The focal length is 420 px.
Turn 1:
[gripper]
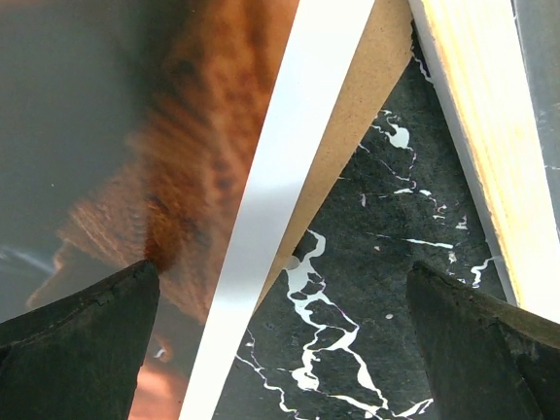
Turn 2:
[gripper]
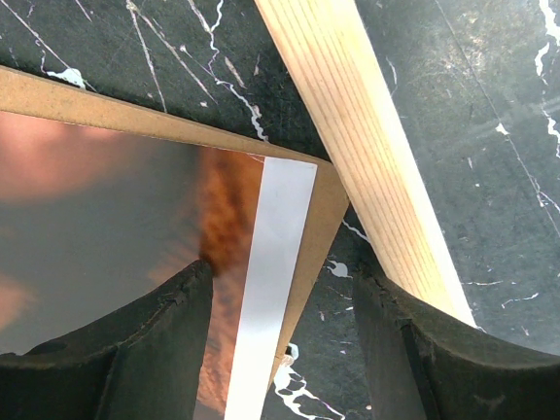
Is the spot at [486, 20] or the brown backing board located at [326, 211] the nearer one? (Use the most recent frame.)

spot at [486, 20]

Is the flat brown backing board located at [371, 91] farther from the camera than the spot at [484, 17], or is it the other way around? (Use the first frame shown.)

flat brown backing board located at [371, 91]

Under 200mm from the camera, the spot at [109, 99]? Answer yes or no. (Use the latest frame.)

yes

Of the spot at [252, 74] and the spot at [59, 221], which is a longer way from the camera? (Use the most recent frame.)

spot at [59, 221]

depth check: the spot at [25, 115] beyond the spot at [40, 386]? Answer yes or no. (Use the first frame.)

yes

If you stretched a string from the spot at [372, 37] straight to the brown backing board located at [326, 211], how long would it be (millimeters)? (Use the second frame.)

54

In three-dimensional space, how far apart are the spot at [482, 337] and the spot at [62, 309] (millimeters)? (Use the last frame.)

154

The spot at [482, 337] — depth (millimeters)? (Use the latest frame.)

81

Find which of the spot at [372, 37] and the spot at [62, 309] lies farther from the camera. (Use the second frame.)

spot at [62, 309]

